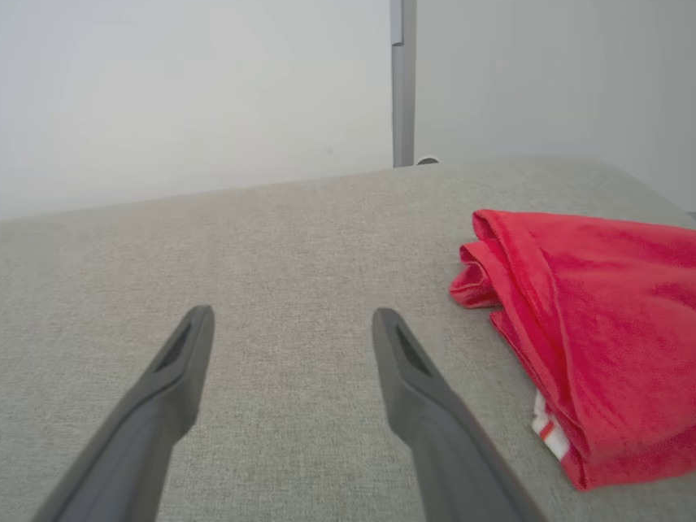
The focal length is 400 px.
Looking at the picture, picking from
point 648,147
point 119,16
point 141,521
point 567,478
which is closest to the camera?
point 141,521

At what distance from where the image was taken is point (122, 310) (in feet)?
0.960

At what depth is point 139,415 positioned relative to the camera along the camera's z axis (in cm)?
7.0

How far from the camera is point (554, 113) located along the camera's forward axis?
0.739 metres

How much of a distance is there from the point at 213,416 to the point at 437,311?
0.518 ft

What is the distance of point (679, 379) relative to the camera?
0.191m

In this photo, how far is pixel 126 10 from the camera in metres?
0.505

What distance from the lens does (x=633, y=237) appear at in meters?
0.276

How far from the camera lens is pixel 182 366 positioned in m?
0.082

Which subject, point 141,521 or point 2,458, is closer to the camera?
point 141,521

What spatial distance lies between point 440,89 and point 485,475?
2.361 feet

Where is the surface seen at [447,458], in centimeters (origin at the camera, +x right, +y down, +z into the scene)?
(1.6, 3.3, 7.1)

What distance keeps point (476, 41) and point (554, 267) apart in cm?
53.4

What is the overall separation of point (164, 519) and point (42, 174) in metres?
0.688

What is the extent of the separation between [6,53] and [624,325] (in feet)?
2.580

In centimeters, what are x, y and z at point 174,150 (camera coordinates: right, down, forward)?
(-29.2, -18.7, 63.6)

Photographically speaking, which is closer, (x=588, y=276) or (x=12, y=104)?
(x=588, y=276)

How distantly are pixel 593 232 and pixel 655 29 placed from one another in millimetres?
612

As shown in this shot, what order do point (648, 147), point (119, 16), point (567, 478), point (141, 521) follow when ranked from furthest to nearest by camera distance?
1. point (648, 147)
2. point (119, 16)
3. point (567, 478)
4. point (141, 521)

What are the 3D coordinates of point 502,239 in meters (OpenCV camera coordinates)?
(0.100, -0.014, 0.281)

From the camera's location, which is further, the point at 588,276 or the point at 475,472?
the point at 588,276

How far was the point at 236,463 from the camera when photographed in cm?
20.8

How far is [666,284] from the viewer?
0.227 m
